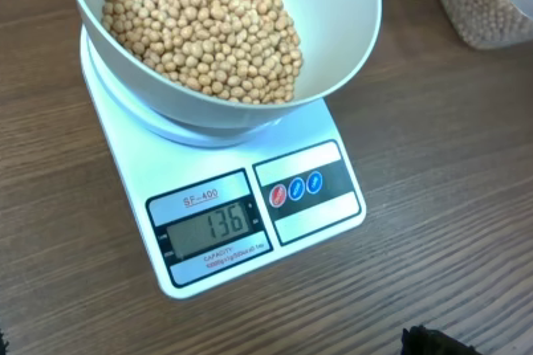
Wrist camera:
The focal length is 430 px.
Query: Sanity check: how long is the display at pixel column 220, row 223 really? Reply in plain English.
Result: Measured along its longest side, the display at pixel column 220, row 223 is about 1.9in.
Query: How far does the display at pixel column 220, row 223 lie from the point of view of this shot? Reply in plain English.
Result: From the lens, the display at pixel column 220, row 223 is about 10.2in away.
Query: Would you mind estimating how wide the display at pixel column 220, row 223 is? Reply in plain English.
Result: The display at pixel column 220, row 223 is approximately 0.8in in width.
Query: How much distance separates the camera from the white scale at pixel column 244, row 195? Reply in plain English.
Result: From the lens, the white scale at pixel column 244, row 195 is about 10.5in away.
